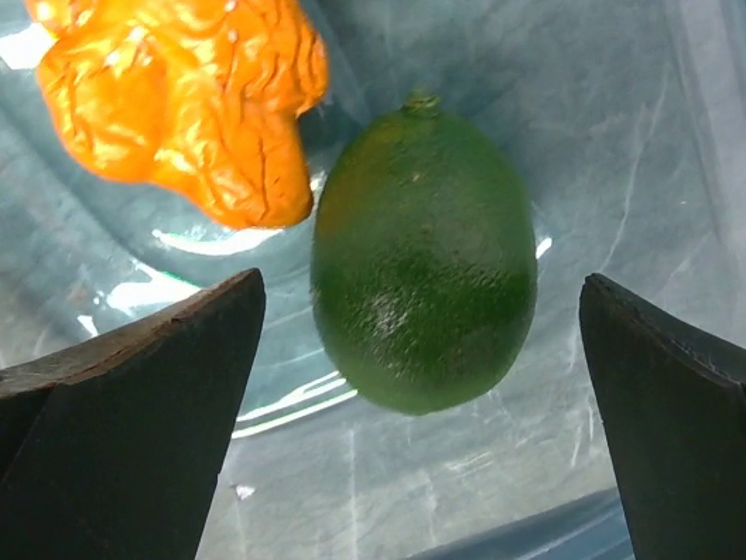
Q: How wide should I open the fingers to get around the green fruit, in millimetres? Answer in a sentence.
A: The green fruit has a width of 58 millimeters.
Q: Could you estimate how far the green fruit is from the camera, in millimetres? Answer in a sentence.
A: The green fruit is at a depth of 130 millimeters.
